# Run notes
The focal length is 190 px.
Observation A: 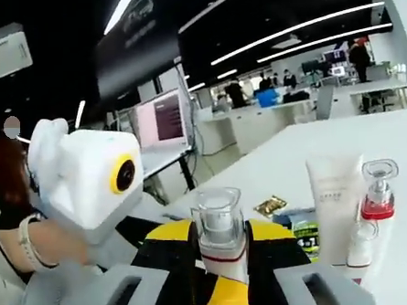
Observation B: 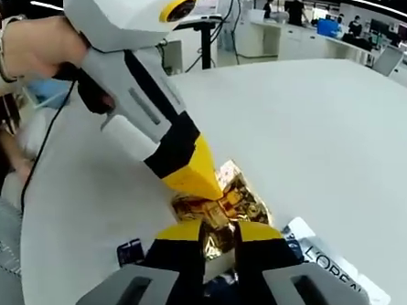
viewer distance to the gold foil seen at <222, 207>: 0.137 m
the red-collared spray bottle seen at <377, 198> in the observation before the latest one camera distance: 0.123 m
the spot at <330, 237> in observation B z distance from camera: 0.119 m
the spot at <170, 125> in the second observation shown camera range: 0.118 m
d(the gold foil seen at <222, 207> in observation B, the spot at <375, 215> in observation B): 0.148 m
